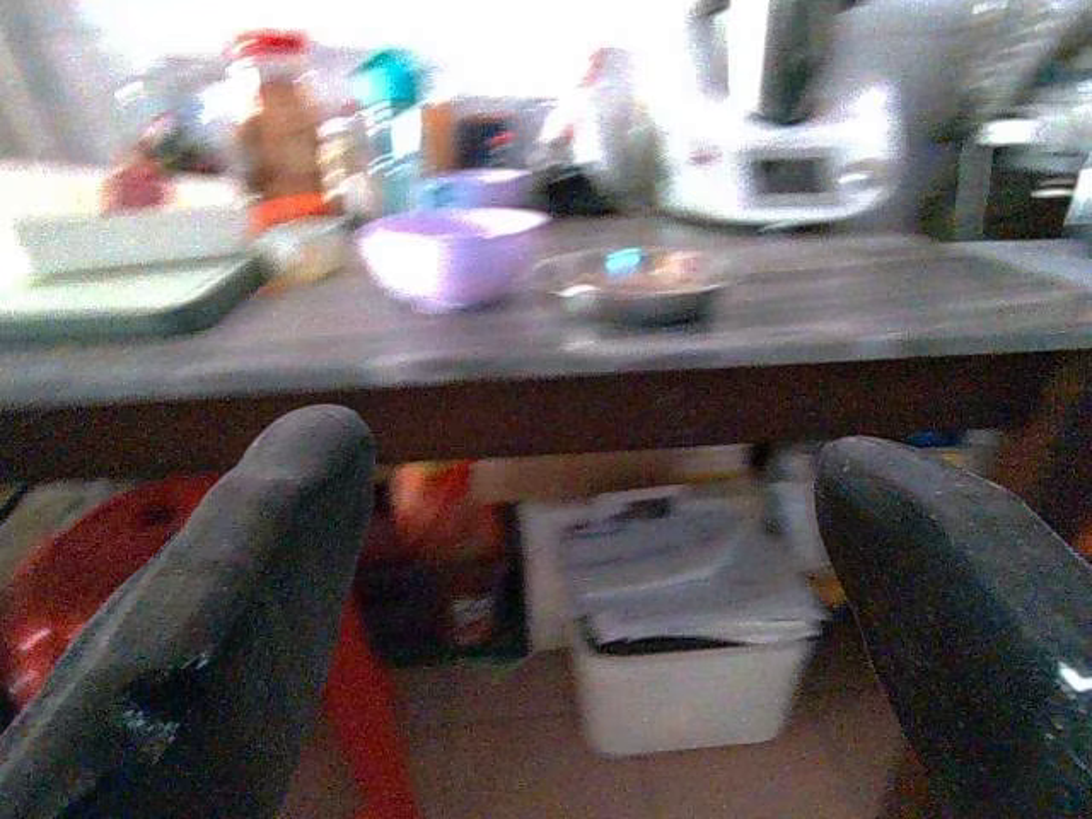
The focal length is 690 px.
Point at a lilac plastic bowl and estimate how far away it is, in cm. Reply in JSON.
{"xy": [446, 260], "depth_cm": 50.1}
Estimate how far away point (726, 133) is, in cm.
84.0
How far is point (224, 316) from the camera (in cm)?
55.4
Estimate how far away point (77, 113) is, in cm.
97.8
